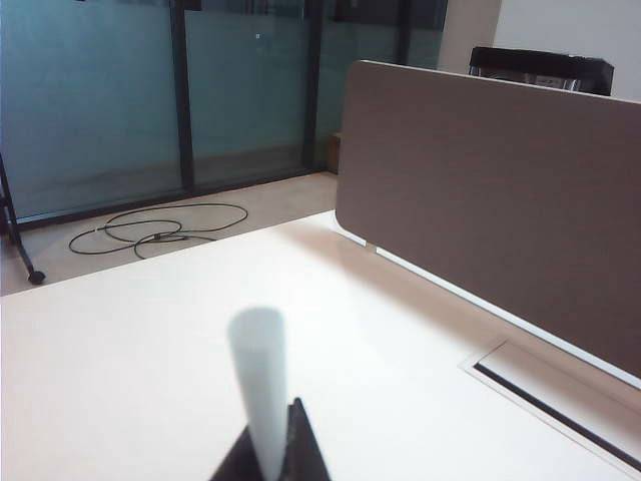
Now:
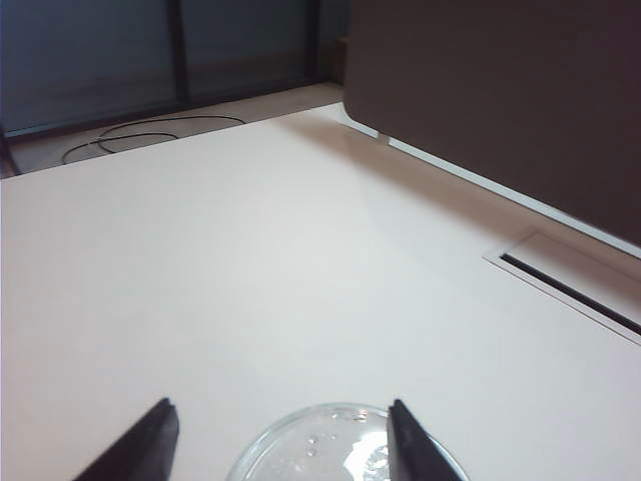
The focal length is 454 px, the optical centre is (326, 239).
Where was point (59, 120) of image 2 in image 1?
[69, 208]
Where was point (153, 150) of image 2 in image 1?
[165, 260]
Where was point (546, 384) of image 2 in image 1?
out of view
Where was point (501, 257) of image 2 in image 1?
[474, 366]
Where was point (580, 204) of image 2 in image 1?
[545, 318]
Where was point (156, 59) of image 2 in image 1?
[165, 153]
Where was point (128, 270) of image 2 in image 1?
[141, 381]
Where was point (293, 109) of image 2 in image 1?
[292, 197]
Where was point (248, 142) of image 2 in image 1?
[251, 251]
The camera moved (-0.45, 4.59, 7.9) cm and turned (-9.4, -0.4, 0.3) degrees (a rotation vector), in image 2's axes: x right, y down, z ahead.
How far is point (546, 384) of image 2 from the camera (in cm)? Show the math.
In image 1: out of view, so can't triangulate
Depth by eye ≈ 38.7 cm
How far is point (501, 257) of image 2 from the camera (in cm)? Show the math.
In image 1: (474, 366)
Lens distortion: small
Corrected for the turn = (474, 366) rotated by (9.4, 0.4, -0.3) degrees = (473, 288)
Disparity in y = 288 − 257 = 31 px
Pixels from centre = 288 − 239 = 49 px
Depth = (focal length × move down − pixels from centre × move ahead) / disparity = (454 × 4.59 − 49 × 7.9) / 31 = (2083.86 − 387.1) / 31 = 1696.76 / 31 = 54.7 cm
